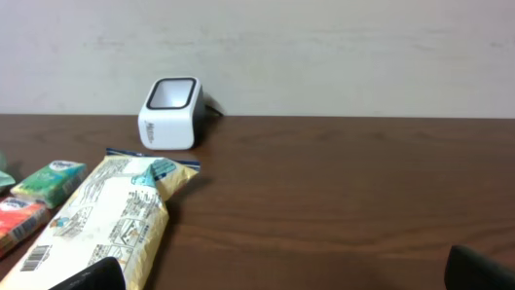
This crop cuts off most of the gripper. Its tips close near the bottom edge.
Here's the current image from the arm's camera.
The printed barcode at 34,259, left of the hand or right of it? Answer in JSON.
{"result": "left"}
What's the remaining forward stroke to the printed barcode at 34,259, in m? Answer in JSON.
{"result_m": 0.145}
